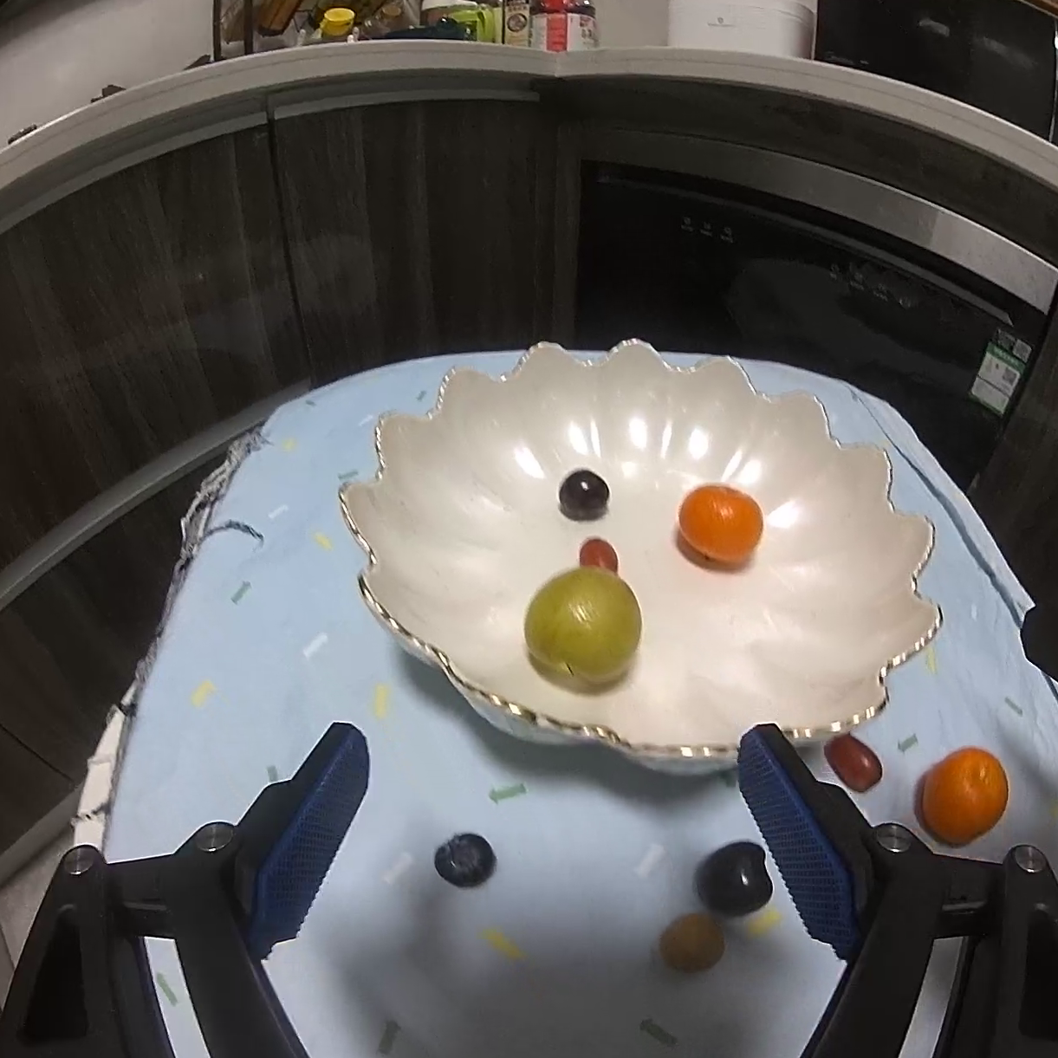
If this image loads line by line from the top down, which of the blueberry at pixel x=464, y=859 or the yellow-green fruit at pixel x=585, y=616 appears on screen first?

the yellow-green fruit

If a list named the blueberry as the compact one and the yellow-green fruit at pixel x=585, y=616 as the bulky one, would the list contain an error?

no

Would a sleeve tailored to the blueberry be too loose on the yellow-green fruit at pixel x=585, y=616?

no

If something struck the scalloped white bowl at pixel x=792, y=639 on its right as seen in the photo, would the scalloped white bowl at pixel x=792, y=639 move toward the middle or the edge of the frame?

the middle

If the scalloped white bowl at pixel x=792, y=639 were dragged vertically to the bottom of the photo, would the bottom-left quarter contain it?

no

